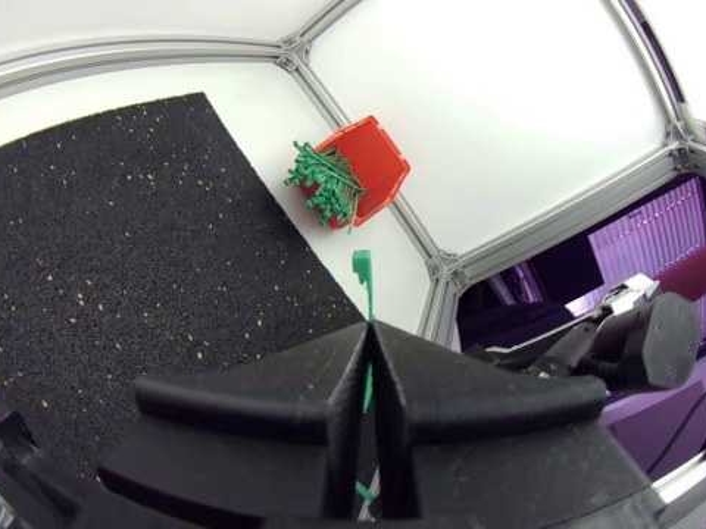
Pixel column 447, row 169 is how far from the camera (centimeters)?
76 cm
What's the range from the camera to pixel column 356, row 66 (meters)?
0.70 m
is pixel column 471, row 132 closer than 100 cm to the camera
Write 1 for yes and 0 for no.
1
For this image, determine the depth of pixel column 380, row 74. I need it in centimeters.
70 cm
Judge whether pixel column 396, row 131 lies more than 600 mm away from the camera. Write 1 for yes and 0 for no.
1
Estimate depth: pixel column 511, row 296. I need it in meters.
1.47 m
